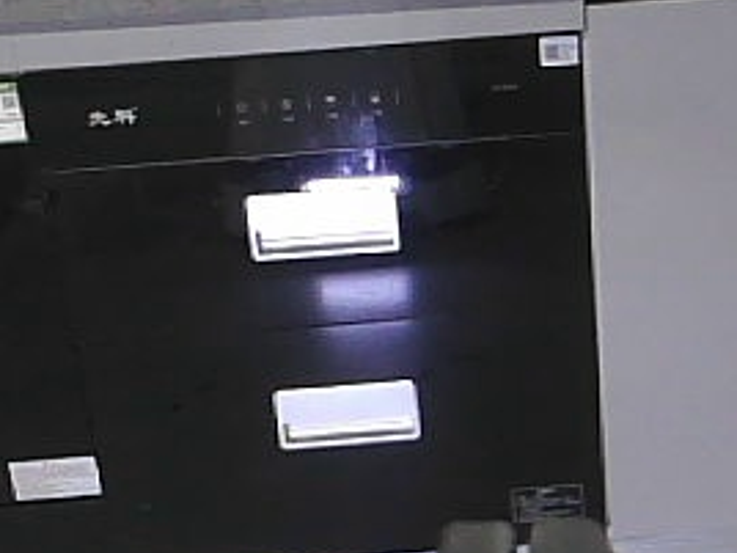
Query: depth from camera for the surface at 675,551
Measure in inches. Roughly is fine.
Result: 67 inches
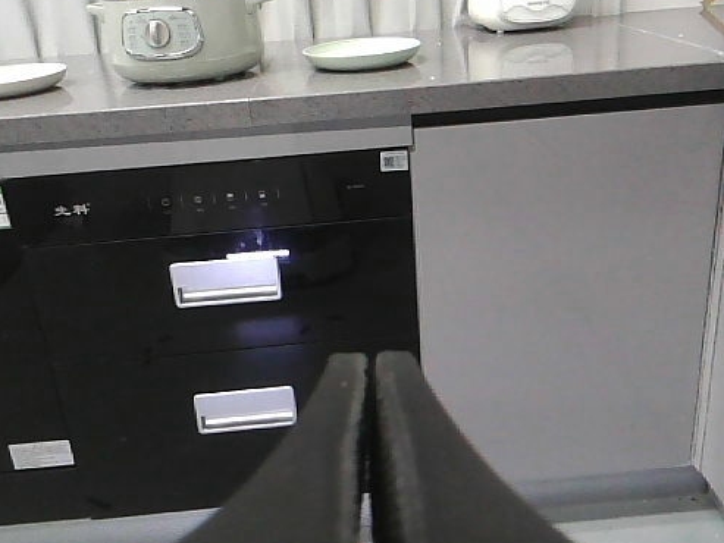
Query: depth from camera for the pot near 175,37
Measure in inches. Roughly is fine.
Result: 42 inches
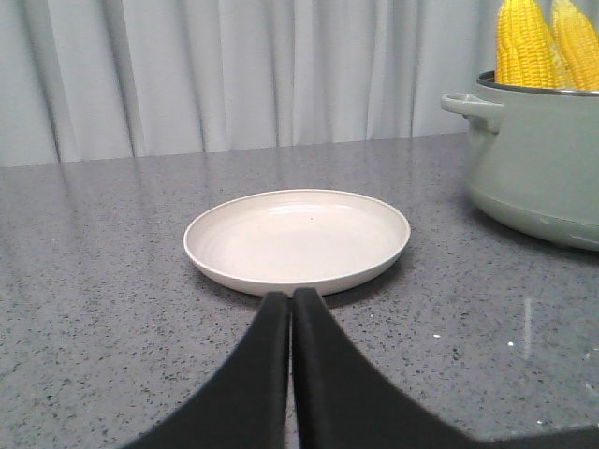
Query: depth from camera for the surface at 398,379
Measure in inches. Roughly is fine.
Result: 11 inches
